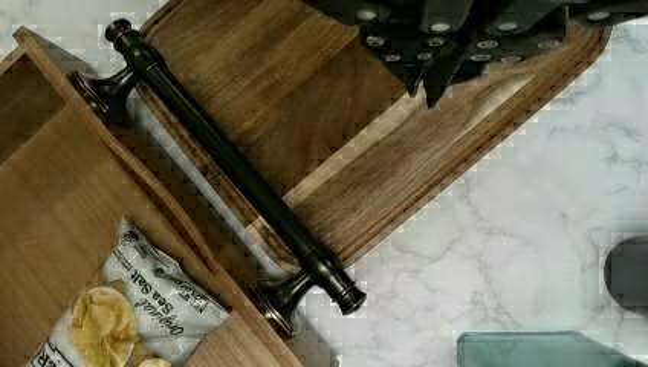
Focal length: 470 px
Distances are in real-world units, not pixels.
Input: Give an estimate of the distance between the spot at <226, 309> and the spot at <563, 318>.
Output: 29.3 centimetres
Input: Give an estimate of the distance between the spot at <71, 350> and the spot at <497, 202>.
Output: 37.9 centimetres
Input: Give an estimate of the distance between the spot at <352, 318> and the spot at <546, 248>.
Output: 18.7 centimetres
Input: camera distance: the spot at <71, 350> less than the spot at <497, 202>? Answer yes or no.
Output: yes
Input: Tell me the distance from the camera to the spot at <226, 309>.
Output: 38.6 centimetres
